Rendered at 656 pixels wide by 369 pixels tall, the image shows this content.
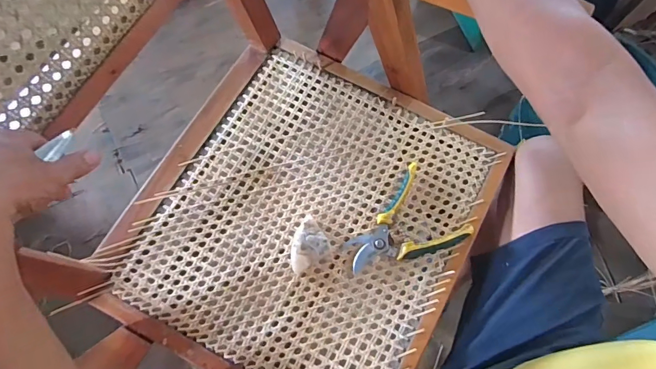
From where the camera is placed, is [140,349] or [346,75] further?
[346,75]

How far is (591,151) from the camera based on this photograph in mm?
259

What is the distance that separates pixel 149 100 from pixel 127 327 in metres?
0.805

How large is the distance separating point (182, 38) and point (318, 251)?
0.933 m

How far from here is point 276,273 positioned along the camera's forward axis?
586 millimetres

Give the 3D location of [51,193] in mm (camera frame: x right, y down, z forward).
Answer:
(-232, 8, 369)

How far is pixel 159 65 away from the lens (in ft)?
4.039

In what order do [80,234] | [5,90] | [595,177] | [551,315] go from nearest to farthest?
[595,177] → [5,90] → [551,315] → [80,234]

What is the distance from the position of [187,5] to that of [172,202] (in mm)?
826

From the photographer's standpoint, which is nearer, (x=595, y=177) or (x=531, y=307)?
(x=595, y=177)

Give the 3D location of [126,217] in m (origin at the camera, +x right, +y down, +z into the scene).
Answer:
(-0.291, 0.049, 0.622)

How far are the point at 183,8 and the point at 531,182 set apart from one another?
1.096 m

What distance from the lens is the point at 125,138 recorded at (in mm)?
1170

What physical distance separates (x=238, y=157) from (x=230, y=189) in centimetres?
5.1

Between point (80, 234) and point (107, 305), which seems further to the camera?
point (80, 234)

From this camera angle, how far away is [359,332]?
55.5 cm

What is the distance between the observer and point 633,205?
0.741 ft

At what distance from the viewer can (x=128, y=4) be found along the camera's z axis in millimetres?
461

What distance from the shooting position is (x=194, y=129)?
0.663 metres

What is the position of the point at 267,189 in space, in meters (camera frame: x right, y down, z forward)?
(-0.090, 0.007, 0.625)

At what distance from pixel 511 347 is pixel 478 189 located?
233 mm

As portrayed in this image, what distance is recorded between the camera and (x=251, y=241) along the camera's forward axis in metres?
0.603

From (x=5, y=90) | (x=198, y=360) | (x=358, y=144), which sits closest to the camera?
(x=5, y=90)
